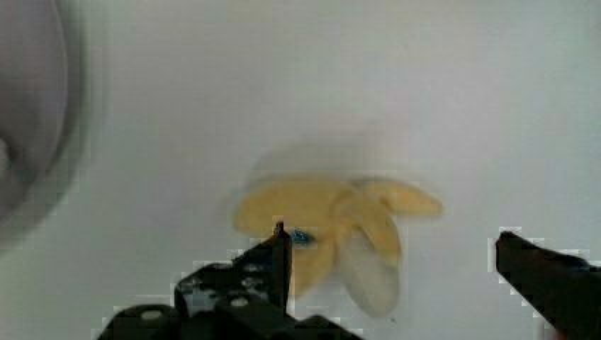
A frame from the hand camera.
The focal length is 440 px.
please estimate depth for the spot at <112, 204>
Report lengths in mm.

278mm

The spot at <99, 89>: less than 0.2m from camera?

No

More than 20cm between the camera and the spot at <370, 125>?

Yes

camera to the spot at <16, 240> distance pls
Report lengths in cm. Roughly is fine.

28cm

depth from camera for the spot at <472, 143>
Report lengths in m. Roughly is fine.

0.27m

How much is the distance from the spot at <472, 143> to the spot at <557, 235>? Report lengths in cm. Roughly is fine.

7cm

